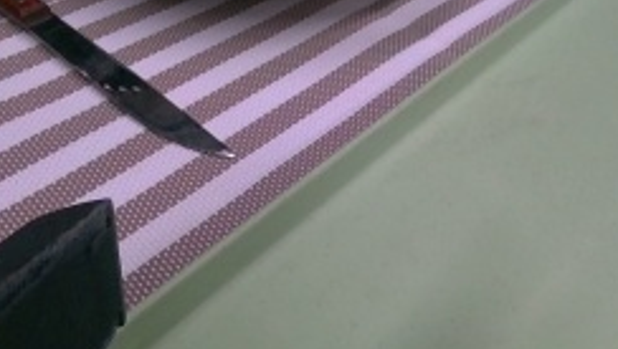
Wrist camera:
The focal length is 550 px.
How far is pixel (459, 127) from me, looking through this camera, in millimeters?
211 millimeters.
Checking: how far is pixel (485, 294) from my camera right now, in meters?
0.164 meters.
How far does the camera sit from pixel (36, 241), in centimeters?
7.2 centimeters.
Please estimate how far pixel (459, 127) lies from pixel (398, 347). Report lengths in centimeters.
9.5 centimeters.
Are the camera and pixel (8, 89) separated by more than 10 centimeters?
Yes.
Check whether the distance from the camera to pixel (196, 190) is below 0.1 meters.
No.
